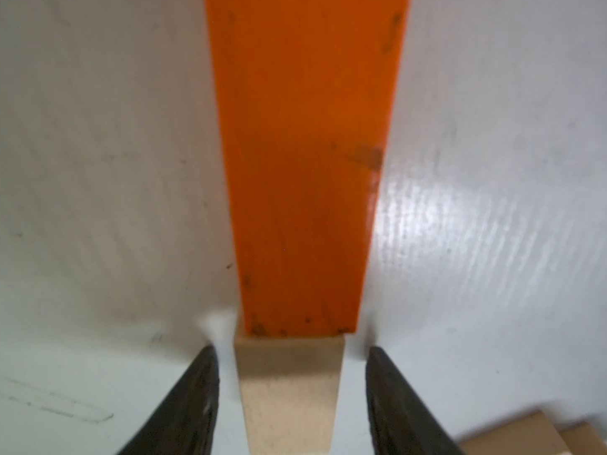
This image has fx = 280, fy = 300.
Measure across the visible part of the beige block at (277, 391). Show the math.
Actual span ≈ 2.9 cm
Opposite edges: (240, 387), (336, 399)
Span in pixels = √((336 - 240)² + (399 - 387)²) = 97 px
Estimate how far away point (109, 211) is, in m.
0.068
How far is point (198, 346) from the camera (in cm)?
9.2
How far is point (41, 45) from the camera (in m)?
0.051
